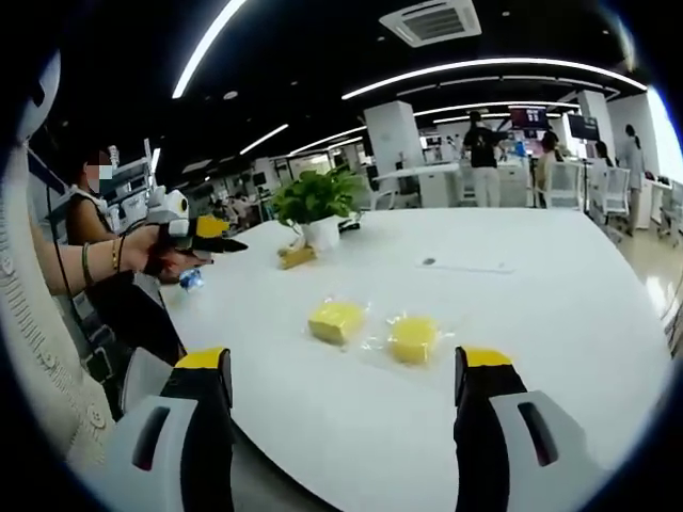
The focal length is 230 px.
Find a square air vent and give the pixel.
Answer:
(432, 19)

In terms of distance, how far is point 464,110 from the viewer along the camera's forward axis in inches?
183.02

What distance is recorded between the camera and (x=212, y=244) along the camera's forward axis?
32.1 cm

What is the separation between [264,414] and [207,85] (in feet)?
11.921

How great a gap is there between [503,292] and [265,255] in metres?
0.996

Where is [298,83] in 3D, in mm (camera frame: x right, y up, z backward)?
(-774, 2910, -3045)

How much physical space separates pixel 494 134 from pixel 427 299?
275.5 cm

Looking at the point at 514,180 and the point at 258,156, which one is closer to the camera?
the point at 514,180

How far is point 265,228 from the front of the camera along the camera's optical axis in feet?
5.724

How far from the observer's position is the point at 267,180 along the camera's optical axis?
5.641 meters

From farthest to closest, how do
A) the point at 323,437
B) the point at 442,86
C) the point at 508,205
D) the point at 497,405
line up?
the point at 442,86 → the point at 508,205 → the point at 323,437 → the point at 497,405

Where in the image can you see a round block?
[413,337]

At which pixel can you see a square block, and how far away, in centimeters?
(336, 319), 42.2 centimeters

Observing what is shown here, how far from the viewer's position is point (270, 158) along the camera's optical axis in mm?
5565

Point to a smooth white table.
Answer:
[555,309]

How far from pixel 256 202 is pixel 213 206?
1.341 m

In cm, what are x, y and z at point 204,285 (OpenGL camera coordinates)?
(-63.6, -15.3, -88.8)

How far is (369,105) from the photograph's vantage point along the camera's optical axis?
16.306 ft

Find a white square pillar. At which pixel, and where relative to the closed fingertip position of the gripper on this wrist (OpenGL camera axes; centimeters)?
[390,139], offset (116.8, 289.9, -496.4)

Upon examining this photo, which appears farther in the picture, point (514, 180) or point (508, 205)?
point (508, 205)

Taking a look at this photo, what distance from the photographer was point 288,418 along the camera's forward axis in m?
0.268

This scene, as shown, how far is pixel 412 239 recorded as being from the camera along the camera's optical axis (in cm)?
80.2
